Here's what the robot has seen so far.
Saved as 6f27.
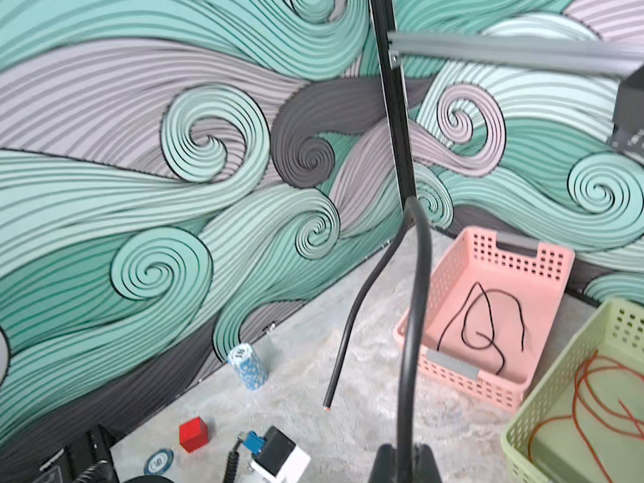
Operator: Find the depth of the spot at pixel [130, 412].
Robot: Looking through the camera, the spot at pixel [130, 412] is about 0.739 m away.
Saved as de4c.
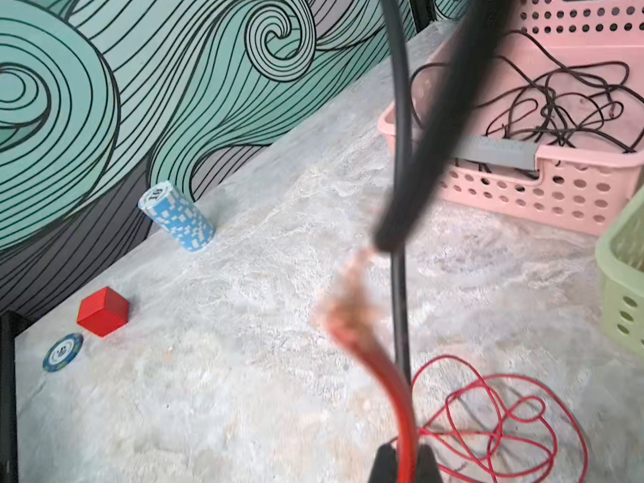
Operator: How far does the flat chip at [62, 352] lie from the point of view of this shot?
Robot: Relative to the camera, the flat chip at [62, 352] sits at a depth of 0.456 m.
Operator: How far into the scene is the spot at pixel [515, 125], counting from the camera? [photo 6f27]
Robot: Relative to the camera, the spot at pixel [515, 125] sits at a depth of 0.608 m.
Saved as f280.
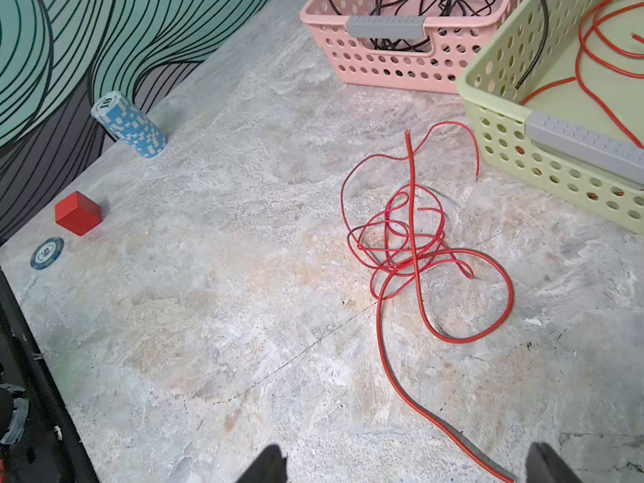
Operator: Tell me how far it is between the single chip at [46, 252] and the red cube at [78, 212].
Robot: Measured point to point, the single chip at [46, 252] and the red cube at [78, 212] are 0.069 m apart.
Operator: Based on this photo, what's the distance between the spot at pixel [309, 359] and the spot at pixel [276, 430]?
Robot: A straight line from the spot at pixel [309, 359] to the spot at pixel [276, 430] would be 0.052 m long.
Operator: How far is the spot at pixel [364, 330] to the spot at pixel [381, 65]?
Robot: Going straight from the spot at pixel [364, 330] to the spot at pixel [381, 65] covers 0.258 m.
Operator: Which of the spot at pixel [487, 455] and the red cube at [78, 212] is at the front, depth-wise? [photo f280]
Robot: For the spot at pixel [487, 455] versus the red cube at [78, 212], closer to the camera is the spot at pixel [487, 455].
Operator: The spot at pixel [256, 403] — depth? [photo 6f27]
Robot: The distance between the lens and the spot at pixel [256, 403] is 0.647 m.
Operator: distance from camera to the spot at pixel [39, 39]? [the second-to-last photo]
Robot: The spot at pixel [39, 39] appears at a camera distance of 0.473 m.
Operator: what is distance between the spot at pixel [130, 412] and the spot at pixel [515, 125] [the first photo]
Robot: The actual distance between the spot at pixel [130, 412] and the spot at pixel [515, 125] is close to 0.822 m.
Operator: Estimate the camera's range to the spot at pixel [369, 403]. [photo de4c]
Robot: The spot at pixel [369, 403] lies at roughly 0.263 m from the camera.
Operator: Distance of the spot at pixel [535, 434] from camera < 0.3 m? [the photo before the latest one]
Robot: yep
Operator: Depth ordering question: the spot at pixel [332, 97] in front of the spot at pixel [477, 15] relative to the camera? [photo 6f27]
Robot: nope
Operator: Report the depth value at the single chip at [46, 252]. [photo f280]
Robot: Along the camera's viewing axis, the single chip at [46, 252] is 0.524 m out.
